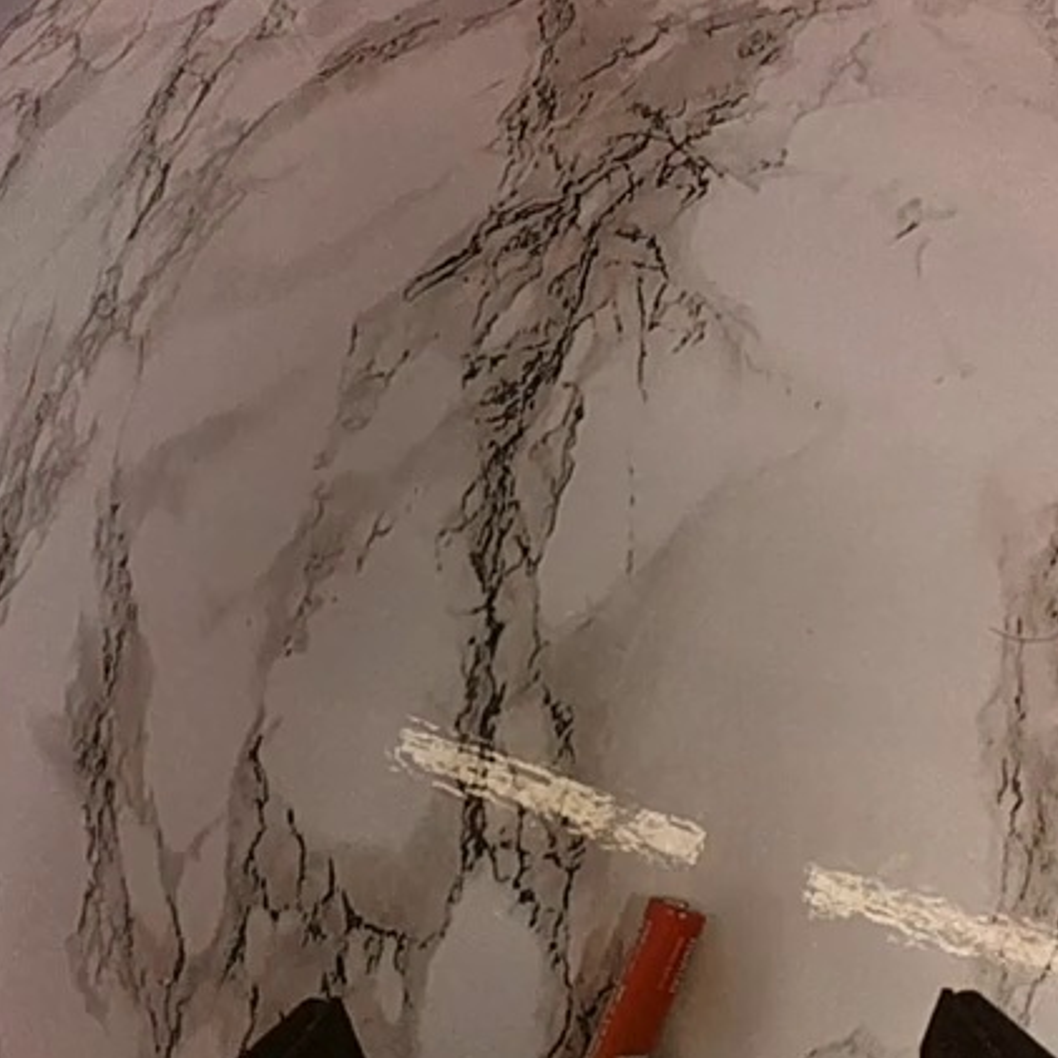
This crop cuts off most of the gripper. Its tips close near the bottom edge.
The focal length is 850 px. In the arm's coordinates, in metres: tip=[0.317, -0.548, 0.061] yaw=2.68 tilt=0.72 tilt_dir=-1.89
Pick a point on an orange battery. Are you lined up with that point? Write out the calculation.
Orange battery: at (634, 1014)
Going straight down, the gripper lands at: (671, 998)
Offset right in the image ≈ -0.005 m
Offset up in the image ≈ -0.003 m
Image right, in the arm's axes = (cos(yaw), sin(yaw)) = (cos(2.68), sin(2.68)) = (-0.895, 0.445)
Image up, in the arm's axes = (-sin(yaw), cos(yaw)) = (-0.445, -0.895)
Move = offset right × image right + offset up × image up = -0.005 × (-0.895, 0.445) + (-0.003) × (-0.445, -0.895) = (0.006, 0.000) m
Goal = tip + move = (0.317, -0.548) + (0.006, 0.000) = (0.323, -0.548) m
Distance to move = √(0.006² + 0.000²) = 0.006 m
Lined up (within 0.02 m)? 0.006 < 0.02, so yes
